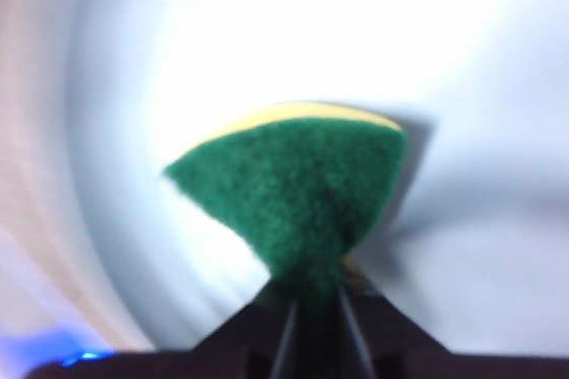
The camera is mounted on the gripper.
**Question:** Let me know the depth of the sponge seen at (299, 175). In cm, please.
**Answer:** About 12.8 cm.

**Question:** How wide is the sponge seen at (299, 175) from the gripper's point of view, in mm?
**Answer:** About 52 mm.

